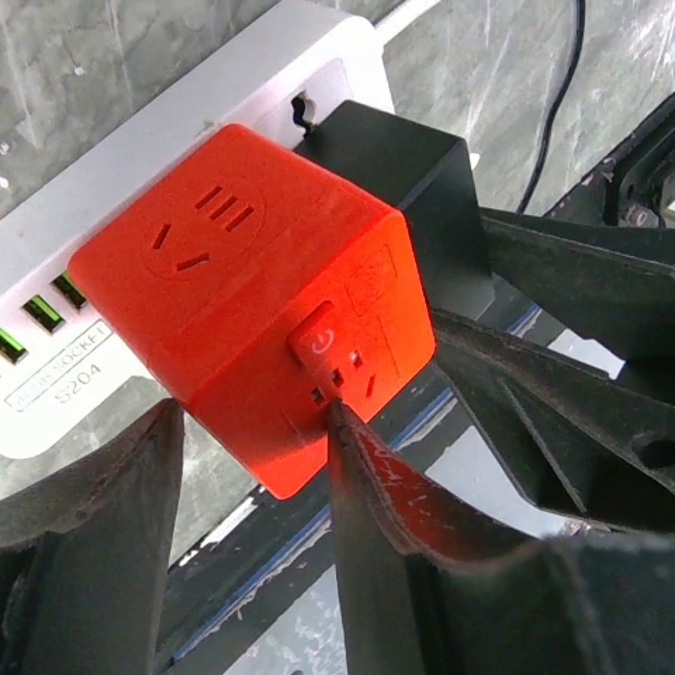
[request] If this photo were rotated 90 degrees counterclockwise, would the white power strip end up below or above the red cube adapter?
[reply] below
[request] Say someone nudges the white power strip straight toward the middle of the picture. Would it slide right or left?
[reply] right
